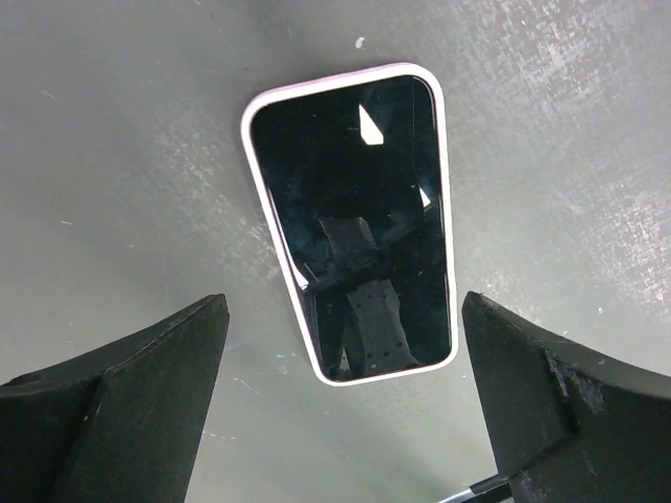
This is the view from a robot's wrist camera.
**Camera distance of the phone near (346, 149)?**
16.3cm

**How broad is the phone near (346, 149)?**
7.9cm

